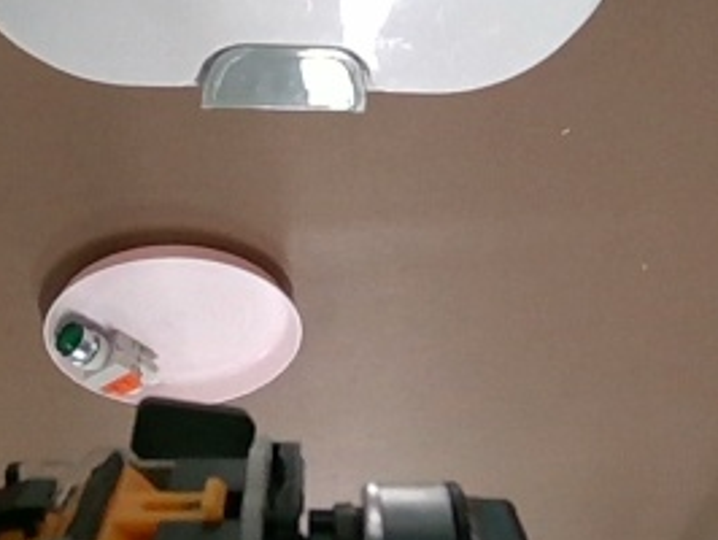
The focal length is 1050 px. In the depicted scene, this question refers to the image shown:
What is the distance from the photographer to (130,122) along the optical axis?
1.998 ft

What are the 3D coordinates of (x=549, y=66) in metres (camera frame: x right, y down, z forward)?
(0.111, -0.120, 0.610)

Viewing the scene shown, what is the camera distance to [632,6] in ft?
1.910

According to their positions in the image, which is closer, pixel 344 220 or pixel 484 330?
pixel 344 220

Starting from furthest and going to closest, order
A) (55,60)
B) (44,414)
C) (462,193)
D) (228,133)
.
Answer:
(44,414) → (462,193) → (228,133) → (55,60)

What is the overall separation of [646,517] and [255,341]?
1.765ft

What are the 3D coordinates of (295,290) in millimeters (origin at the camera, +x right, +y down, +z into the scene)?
(-46, 13, 754)

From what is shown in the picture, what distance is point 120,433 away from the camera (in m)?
0.884

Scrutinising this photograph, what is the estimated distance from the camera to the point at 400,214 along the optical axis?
0.700m

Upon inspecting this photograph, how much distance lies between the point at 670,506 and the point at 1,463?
65.6cm

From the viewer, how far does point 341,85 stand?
1.315 ft

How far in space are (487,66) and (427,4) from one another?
40 millimetres

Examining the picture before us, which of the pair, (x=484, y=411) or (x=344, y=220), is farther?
(x=484, y=411)

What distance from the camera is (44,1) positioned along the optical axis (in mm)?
358

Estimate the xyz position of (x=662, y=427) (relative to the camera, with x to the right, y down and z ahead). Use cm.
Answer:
(27.0, 13.9, 96.8)

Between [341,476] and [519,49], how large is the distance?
0.646 metres

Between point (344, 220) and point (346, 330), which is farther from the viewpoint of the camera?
point (346, 330)

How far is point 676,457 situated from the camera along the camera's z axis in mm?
1018

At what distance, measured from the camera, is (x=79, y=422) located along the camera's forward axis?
86.2 centimetres

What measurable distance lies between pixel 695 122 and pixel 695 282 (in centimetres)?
17.2

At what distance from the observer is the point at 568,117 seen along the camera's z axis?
0.645m

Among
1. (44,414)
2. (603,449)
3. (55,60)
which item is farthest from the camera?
(603,449)

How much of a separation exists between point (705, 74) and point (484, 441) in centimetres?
43.3
